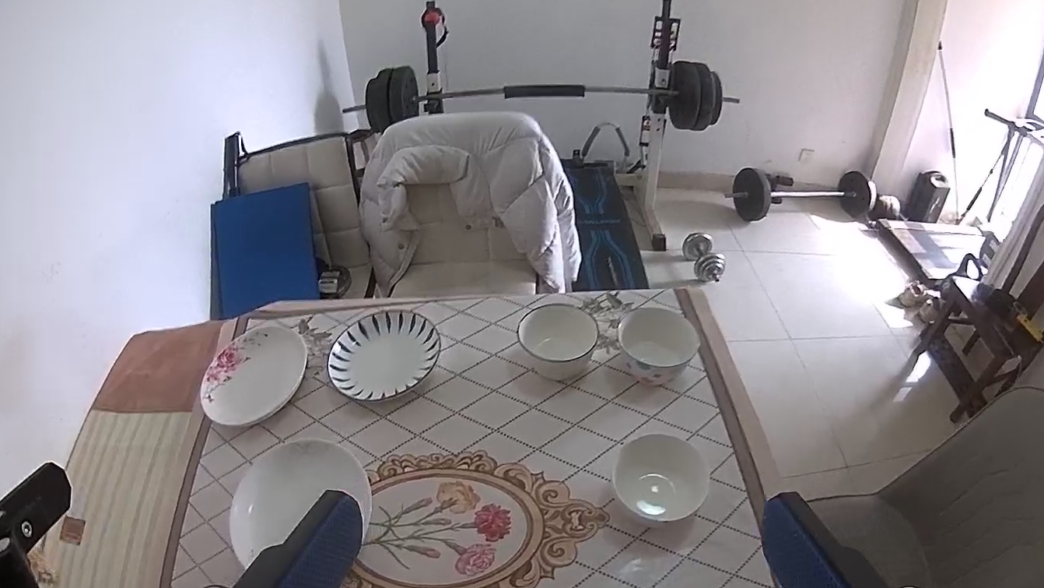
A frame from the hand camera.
the plain white bowl at pixel (662, 480) breadth: 11.6 cm
the white plate at pixel (390, 350) ↔ the plain white bowl at pixel (662, 480) distance: 45.5 cm
the plain white bowl at pixel (662, 480) depth (from camera): 58.5 cm
